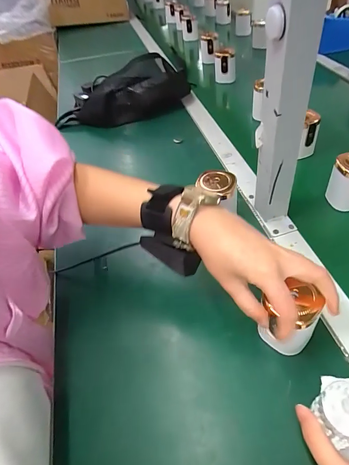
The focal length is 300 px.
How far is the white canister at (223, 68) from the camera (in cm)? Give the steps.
Opposite edges: (225, 47), (225, 84)
Actual span ≈ 10.1 cm
Span in pixels = 84 - 47 = 37 px
Depth = focal length * actual span / span in pixels = 300 * 10.1 / 37 = 81.9 cm
